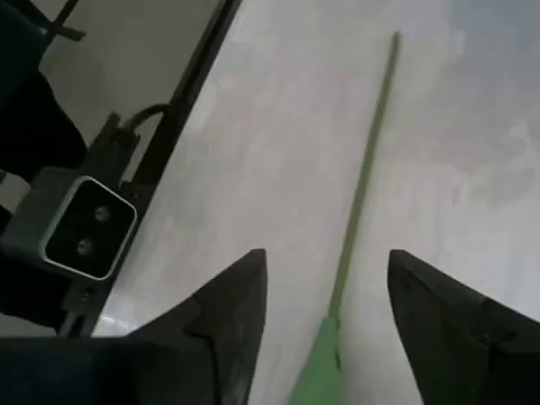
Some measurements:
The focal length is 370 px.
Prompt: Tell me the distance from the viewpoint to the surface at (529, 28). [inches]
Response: Estimated at 8.3 inches.

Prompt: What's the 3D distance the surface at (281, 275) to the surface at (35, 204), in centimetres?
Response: It comes to 11.8 centimetres.

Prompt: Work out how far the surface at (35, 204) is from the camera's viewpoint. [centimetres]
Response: Depth: 17.0 centimetres.

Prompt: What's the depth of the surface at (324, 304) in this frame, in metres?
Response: The depth is 0.171 metres.

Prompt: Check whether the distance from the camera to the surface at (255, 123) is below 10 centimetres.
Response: No.

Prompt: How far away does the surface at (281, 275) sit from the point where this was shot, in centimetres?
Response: The surface at (281, 275) sits about 18.3 centimetres away.

